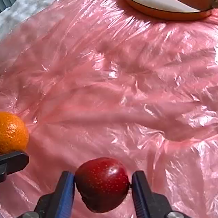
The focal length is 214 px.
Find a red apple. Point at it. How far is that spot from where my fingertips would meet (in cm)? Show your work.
Where the fingertips would meet: pixel (104, 179), depth ~ 12.9 cm
Red apple: pixel (102, 188), depth ~ 10.8 cm
Ahead = object depth - fingertip depth = 10.8 - 12.9 = -2.1 cm
Right of the fingertips ~ -0.1 cm
Down from the fingertips ~ -0.1 cm
Distance = sqrt(ahead**2 + right**2 + down**2) = sqrt((-2.1)**2 + (-0.1)**2 + (-0.1)**2) = 2.1 cm
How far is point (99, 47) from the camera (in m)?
0.264
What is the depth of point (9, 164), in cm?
14.9
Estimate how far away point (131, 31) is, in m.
0.273
